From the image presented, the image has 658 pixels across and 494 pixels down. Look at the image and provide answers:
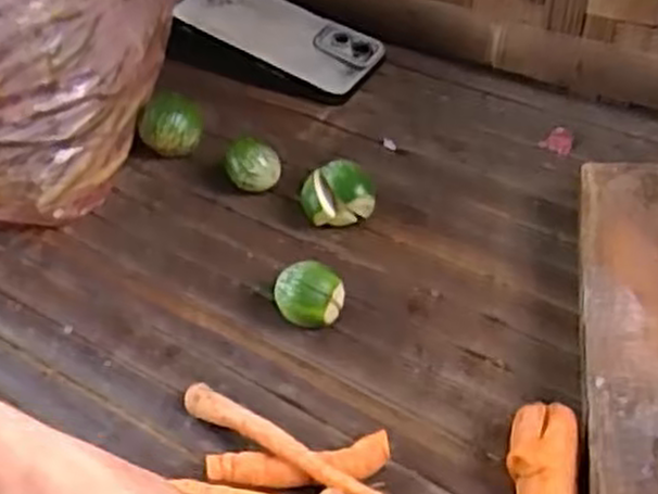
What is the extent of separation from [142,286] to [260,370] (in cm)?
10.3

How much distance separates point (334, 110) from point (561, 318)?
24.6 cm

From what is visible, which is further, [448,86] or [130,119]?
[448,86]

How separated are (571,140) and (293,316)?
0.825 feet

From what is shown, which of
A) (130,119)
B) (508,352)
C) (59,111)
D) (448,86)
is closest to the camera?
(508,352)

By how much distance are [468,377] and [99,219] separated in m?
0.27

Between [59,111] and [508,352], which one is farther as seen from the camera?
[59,111]

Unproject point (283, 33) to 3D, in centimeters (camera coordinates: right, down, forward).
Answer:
(-3.6, -17.1, 69.2)

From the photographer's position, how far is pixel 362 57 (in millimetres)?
681

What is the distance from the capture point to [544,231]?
0.56 m

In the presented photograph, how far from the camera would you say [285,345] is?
49.9 cm

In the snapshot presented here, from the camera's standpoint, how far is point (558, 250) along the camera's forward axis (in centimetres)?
54.4

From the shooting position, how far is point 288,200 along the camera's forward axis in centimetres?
59.5

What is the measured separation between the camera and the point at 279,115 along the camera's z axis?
0.66 metres

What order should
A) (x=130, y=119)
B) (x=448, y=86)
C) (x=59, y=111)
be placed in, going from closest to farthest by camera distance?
(x=59, y=111) → (x=130, y=119) → (x=448, y=86)

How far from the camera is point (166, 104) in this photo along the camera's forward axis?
61.3 centimetres

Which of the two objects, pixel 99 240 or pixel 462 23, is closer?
pixel 99 240

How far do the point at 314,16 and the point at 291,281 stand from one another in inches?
11.91

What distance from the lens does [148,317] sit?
520 millimetres

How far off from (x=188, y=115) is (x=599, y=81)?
0.965 feet

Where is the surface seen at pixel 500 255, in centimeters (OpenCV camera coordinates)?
(10.7, 0.5, 54.5)

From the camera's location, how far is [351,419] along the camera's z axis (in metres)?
0.46

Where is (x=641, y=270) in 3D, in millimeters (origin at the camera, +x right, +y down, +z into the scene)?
(171, 13, 481)
